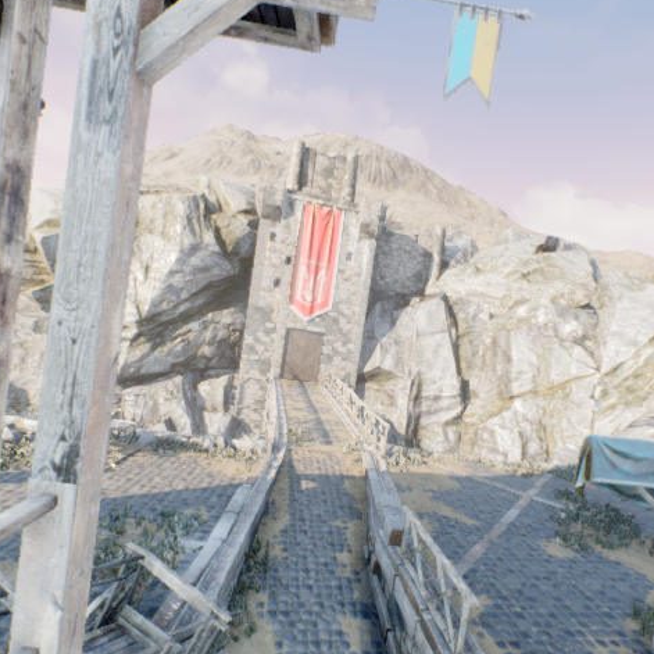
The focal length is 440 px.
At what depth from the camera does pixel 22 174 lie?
8.79 ft

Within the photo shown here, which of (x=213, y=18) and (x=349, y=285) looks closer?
(x=213, y=18)

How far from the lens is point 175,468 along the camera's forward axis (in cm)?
1343

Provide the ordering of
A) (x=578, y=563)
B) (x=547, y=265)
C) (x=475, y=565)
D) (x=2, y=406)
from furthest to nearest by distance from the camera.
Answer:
(x=547, y=265), (x=578, y=563), (x=475, y=565), (x=2, y=406)

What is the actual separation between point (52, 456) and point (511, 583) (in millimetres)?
9647

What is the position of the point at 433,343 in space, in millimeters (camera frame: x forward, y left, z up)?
(35139, -8748, -1403)

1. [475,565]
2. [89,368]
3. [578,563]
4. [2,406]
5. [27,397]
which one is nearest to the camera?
[89,368]

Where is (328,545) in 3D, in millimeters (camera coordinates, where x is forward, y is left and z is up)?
(11584, -80, -5804)

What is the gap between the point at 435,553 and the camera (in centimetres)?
761

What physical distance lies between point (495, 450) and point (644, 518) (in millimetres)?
15011

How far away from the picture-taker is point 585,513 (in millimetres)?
13450

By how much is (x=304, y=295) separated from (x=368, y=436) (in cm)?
1715

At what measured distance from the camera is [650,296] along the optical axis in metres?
27.7

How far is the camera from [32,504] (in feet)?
7.70

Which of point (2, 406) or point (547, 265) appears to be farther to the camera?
point (547, 265)

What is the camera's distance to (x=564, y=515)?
12958mm

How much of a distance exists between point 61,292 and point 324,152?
1583 inches

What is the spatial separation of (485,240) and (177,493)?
69391 mm

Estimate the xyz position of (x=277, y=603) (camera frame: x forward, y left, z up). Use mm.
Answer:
(9510, 1046, -6008)

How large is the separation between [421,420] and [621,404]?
1346cm

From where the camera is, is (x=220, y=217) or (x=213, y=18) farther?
(x=220, y=217)

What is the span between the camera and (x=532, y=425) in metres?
27.7

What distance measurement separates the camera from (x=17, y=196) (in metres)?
2.66
